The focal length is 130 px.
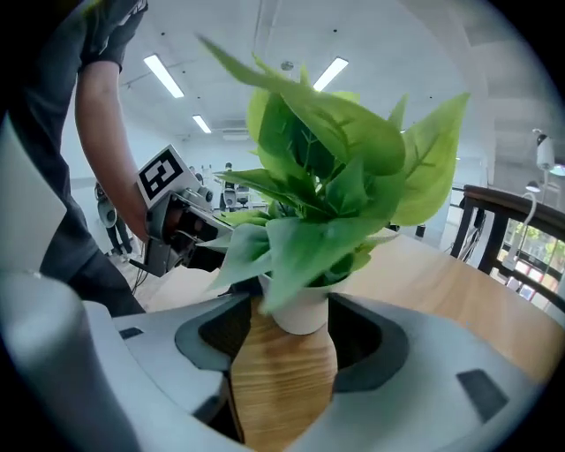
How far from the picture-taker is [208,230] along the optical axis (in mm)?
149

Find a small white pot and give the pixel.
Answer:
[300, 312]

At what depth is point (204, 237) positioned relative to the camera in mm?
149
